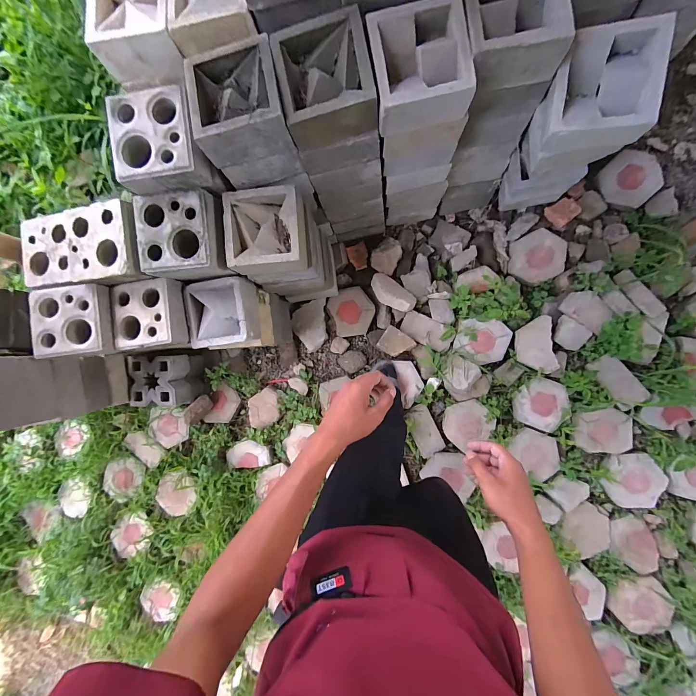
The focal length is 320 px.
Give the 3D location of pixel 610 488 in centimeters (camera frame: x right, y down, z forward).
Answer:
(101.6, 54.3, 123.9)

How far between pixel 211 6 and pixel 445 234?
3.214 ft

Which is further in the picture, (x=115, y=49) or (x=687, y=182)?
(x=687, y=182)

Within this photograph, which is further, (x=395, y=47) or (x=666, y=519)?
(x=666, y=519)

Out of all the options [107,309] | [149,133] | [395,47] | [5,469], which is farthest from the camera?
[5,469]

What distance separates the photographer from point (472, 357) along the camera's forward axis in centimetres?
128.3

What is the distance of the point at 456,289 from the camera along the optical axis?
50.14 inches

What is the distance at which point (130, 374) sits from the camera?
1.28 metres

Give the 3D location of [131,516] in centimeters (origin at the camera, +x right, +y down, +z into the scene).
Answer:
(-96.1, 75.0, 142.2)

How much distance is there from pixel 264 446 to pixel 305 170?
3.539 feet

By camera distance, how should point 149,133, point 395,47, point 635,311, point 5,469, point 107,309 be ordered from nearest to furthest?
point 395,47, point 149,133, point 107,309, point 635,311, point 5,469

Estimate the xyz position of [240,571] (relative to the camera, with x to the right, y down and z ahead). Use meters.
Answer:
(-0.114, 0.238, 0.342)

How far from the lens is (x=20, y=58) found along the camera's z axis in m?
1.32

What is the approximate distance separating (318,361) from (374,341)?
0.26 m

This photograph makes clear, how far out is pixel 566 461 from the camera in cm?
125.9

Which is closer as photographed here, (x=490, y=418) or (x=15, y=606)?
(x=490, y=418)

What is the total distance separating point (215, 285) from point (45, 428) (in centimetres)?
123.4

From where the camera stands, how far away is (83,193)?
151.1 centimetres

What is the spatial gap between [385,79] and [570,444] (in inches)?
53.84

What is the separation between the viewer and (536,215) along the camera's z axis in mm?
1251

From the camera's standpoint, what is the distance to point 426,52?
67.6 centimetres

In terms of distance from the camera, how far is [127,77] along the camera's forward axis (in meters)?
0.85

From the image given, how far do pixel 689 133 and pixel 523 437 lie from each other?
1281 mm
